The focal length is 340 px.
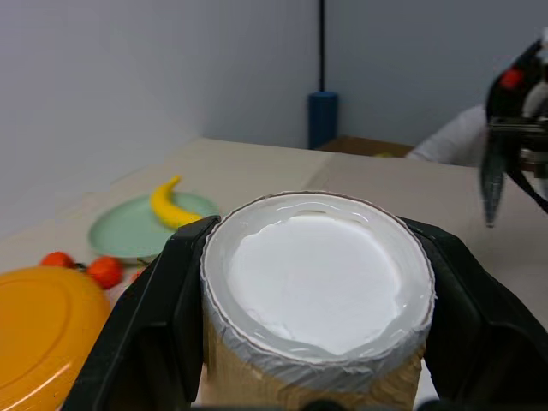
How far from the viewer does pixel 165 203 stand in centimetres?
55.1

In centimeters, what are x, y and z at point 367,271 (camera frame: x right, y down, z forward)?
(2.0, 1.4, 7.0)

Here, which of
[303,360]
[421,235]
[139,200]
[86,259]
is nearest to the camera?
[303,360]

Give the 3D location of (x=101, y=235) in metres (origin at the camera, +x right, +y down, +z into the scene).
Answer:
(-0.266, 0.047, 0.516)

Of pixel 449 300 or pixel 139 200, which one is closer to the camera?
pixel 449 300

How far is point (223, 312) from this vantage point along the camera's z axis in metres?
0.061

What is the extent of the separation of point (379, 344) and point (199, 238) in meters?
0.044

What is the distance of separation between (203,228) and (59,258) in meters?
0.448

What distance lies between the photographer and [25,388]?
28.1 cm

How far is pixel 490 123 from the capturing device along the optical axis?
243 mm

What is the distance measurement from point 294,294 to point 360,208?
0.028 metres

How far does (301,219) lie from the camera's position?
0.270 ft

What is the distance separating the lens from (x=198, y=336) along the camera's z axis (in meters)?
0.068

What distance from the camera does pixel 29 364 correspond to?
0.295 m

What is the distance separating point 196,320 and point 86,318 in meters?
0.336

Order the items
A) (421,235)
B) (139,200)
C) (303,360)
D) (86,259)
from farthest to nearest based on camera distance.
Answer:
(139,200)
(86,259)
(421,235)
(303,360)

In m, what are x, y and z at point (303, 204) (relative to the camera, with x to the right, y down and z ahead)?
(0.007, 0.000, 0.084)

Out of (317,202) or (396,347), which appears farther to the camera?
(317,202)

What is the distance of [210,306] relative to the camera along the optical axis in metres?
0.064

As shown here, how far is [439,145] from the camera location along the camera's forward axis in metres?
1.015

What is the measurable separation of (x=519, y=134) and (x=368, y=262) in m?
0.229

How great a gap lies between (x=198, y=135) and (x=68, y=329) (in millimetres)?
721
